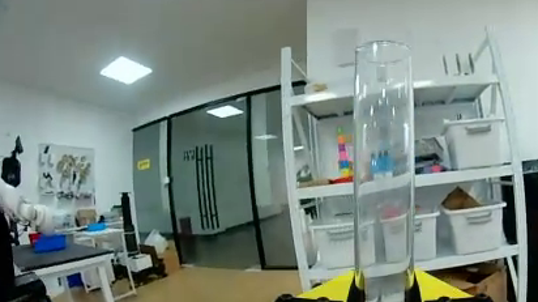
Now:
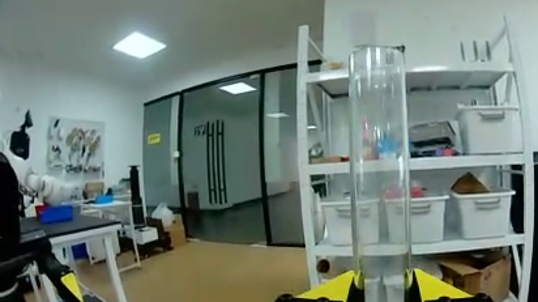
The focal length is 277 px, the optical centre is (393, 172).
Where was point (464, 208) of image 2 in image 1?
[455, 224]
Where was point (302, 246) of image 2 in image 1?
[295, 269]
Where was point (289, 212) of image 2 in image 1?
[281, 235]
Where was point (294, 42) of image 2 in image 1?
[277, 64]
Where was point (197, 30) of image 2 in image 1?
[182, 54]
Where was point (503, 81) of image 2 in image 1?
[488, 93]
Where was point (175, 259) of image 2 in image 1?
[170, 286]
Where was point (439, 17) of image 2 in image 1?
[421, 32]
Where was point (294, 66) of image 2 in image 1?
[278, 87]
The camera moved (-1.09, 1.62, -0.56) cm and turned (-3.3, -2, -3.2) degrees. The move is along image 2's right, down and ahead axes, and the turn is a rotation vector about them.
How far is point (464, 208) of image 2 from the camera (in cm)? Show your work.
Match in image 1: (455, 224)
Lens distortion: small
With the camera's turn undone = (455, 224) rotated by (3.3, 2, 3.2) degrees = (462, 212)
Disparity in y = 212 − 208 = 4 px, too small to triangulate
Depth by eye ≈ 128.1 cm
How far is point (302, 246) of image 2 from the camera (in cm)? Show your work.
Match in image 1: (295, 269)
Lens distortion: too large to triangulate
Depth by eye ≈ 320.0 cm
